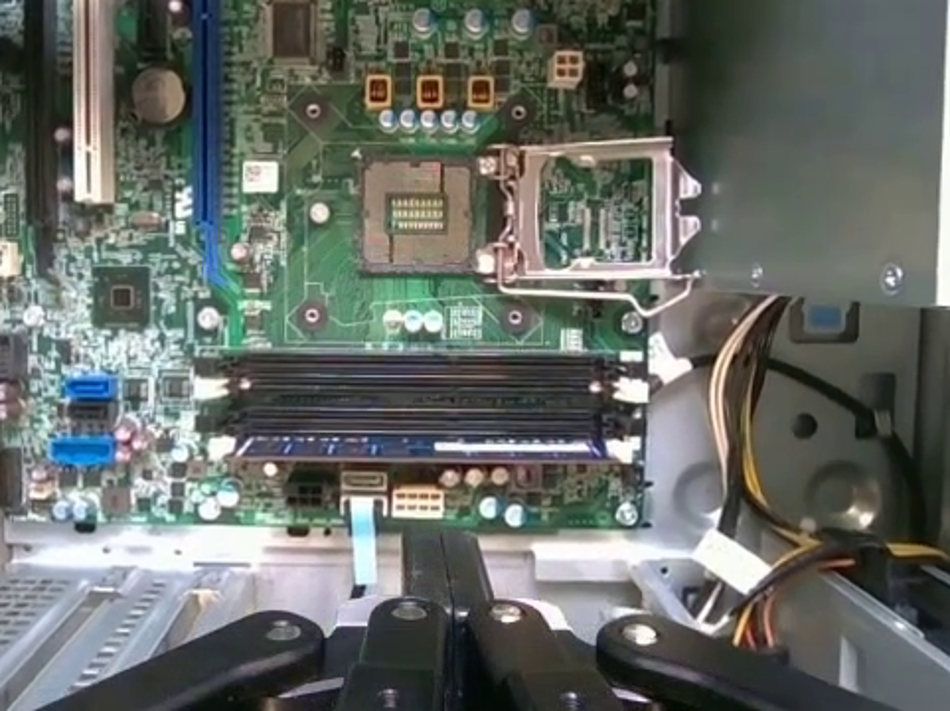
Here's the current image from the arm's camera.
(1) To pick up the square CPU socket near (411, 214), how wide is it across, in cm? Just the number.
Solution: 4.1
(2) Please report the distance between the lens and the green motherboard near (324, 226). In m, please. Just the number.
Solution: 0.291
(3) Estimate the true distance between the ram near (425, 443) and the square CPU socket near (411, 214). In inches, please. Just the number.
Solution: 3.3
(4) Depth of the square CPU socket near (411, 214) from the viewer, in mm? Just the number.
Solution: 289
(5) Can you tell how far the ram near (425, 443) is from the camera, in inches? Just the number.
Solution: 10.9
